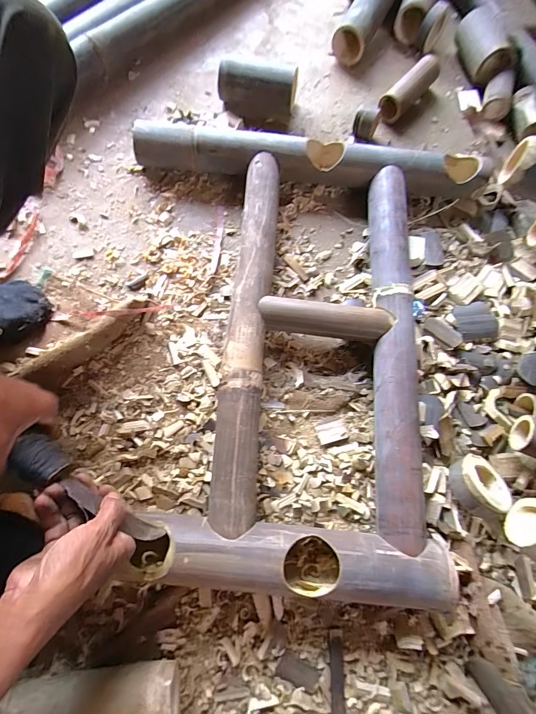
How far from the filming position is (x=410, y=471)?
43.7cm

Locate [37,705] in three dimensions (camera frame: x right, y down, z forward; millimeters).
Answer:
(-242, 366, 363)

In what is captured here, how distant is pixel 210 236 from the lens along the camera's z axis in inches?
24.00

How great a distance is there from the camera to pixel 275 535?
414 millimetres

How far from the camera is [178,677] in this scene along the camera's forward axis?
41.8 centimetres

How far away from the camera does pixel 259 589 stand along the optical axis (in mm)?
396

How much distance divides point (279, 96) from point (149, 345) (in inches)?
20.59

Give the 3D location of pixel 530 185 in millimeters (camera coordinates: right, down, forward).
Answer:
(322, -211, 425)

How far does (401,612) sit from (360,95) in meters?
0.905

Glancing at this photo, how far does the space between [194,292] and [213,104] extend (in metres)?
0.420

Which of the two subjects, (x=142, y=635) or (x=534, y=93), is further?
(x=534, y=93)

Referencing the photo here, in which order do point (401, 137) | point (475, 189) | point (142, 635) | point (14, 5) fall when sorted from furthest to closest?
1. point (401, 137)
2. point (475, 189)
3. point (142, 635)
4. point (14, 5)

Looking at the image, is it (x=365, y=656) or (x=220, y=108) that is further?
(x=220, y=108)

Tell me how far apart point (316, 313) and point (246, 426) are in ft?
0.632

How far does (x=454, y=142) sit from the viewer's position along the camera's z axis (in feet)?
2.248

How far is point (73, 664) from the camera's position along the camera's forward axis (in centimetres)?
40.9

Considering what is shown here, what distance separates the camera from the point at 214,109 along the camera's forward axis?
0.702 meters

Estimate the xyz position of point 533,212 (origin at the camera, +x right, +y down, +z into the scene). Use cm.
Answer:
(48.6, -26.4, 63.4)

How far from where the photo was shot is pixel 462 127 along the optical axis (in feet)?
2.250

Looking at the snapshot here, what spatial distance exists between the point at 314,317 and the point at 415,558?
1.077 ft

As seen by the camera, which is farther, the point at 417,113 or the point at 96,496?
the point at 417,113

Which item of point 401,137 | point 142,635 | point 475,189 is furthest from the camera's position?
point 401,137

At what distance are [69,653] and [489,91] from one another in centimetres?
116.6
